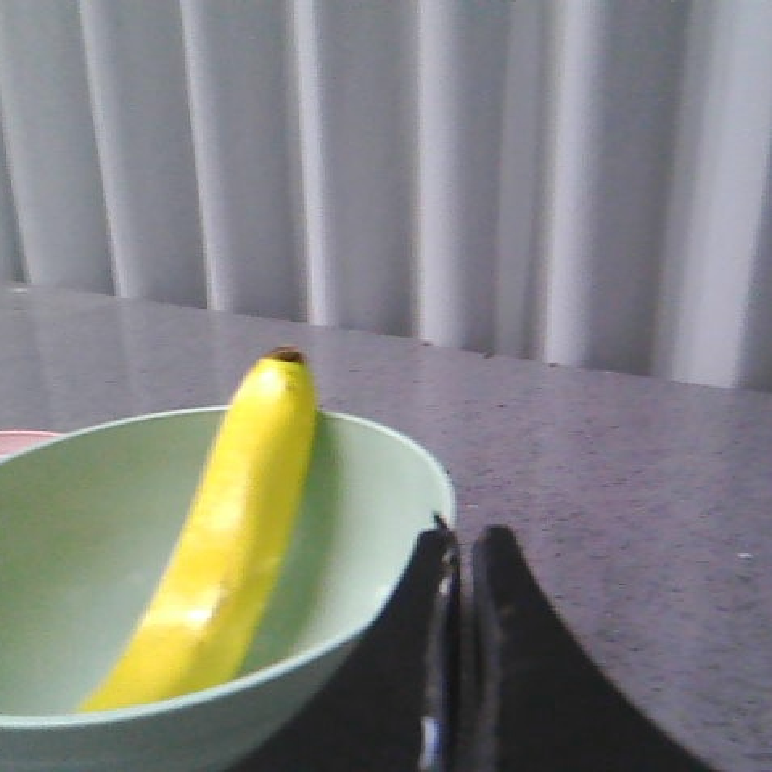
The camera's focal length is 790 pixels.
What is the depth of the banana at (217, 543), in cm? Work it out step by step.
True size: about 4.1 cm
Edges: (182, 526), (277, 573)
Size in pixels = sqrt((277 - 182)^2 + (573 - 526)^2) = 106 px
Depth = focal length * true size / size in pixels = 790 * 4.1 / 106 = 30.6 cm
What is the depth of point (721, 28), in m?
0.586
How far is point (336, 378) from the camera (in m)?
0.679
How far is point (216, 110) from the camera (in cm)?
80.6
